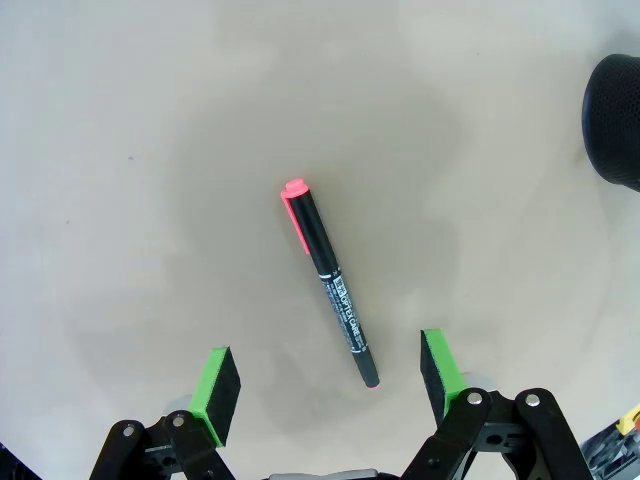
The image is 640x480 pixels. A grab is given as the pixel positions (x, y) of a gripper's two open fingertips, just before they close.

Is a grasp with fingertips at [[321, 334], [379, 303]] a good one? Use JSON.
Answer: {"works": true}

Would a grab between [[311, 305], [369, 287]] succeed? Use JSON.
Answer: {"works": true}

